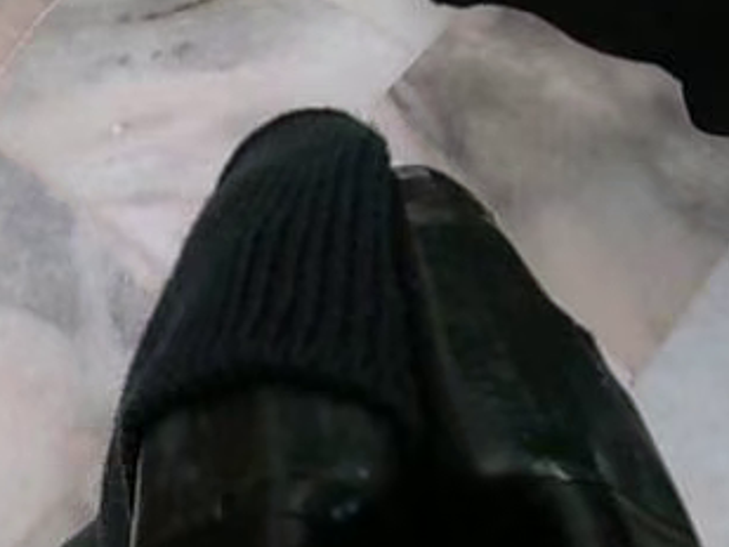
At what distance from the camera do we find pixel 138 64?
87.0 centimetres

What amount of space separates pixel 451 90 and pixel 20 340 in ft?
1.439

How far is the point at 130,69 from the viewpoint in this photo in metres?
0.867

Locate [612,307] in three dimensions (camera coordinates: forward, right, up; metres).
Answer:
(0.797, 0.193, -0.027)

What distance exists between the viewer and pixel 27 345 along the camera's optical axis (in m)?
0.740

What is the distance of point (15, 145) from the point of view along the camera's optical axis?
822 millimetres

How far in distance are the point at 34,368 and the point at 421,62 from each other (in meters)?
0.443

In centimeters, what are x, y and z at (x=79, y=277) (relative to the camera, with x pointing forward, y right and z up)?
(76.9, -23.8, -0.3)

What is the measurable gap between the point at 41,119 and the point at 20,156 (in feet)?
0.142

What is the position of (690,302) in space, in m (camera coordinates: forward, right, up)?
(0.805, 0.254, -0.023)

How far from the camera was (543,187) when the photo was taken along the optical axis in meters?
0.840

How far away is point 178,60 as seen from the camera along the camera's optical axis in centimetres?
87.5

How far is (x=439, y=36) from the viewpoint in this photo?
90.5cm

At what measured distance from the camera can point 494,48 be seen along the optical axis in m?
0.903

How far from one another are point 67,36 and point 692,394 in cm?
62.7

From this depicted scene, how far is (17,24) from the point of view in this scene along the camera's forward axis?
2.890 feet
